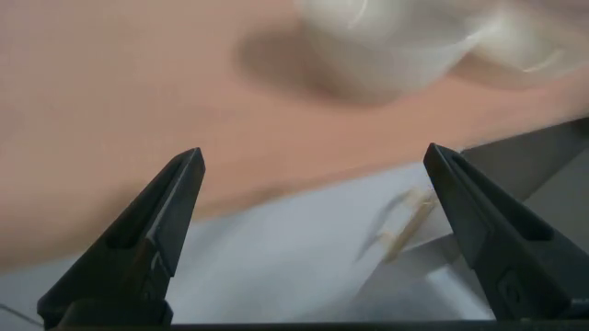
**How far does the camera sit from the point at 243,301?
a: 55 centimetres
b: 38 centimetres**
b

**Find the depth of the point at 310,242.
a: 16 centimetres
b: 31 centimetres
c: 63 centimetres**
b

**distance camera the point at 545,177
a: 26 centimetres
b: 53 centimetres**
b

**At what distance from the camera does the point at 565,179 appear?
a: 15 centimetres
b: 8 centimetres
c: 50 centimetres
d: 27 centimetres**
c

